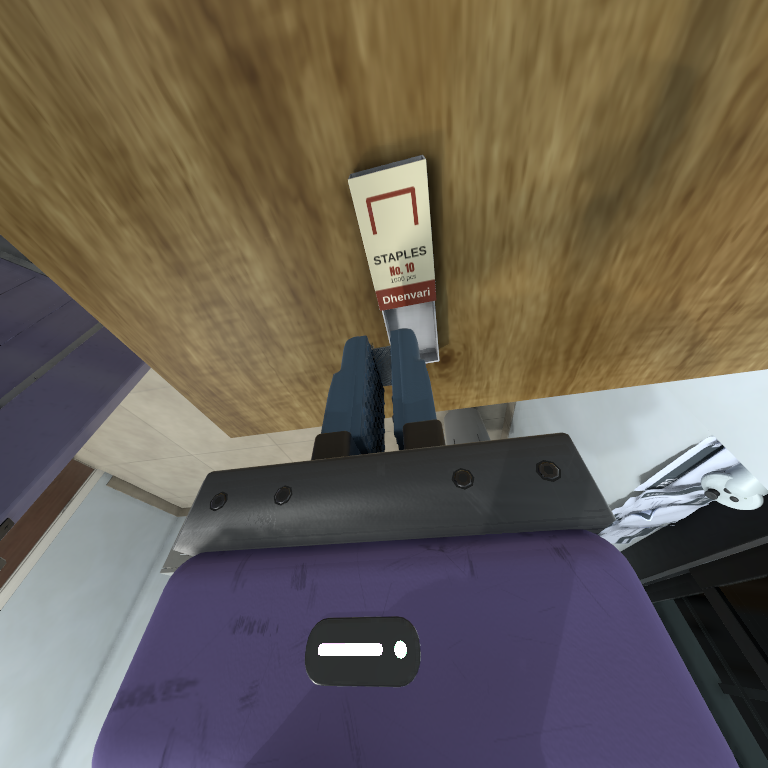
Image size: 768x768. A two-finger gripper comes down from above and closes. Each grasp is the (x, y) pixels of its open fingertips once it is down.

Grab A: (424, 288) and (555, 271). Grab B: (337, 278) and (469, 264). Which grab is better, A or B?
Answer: B

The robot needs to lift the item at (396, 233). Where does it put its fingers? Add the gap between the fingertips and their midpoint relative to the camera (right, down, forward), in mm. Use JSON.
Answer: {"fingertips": [[345, 253], [454, 228]], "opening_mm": 54, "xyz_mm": [7, -70, 132]}

